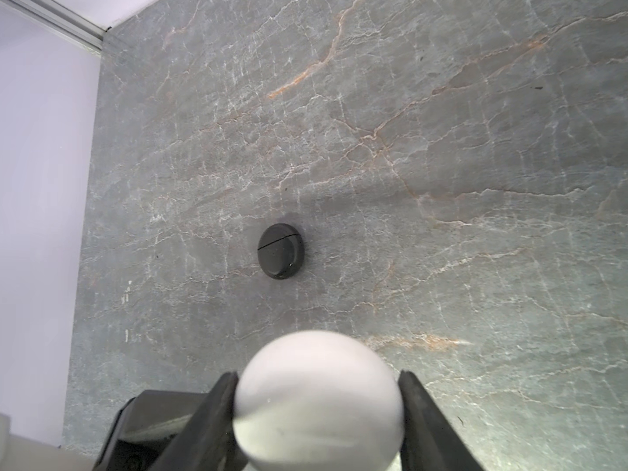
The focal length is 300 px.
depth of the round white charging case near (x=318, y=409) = 7.7 centimeters
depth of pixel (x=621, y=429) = 17.1 centimeters
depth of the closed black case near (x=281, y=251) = 27.3 centimeters
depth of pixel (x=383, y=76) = 25.3 centimeters
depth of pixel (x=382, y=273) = 24.4 centimeters
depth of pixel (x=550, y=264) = 19.0 centimeters
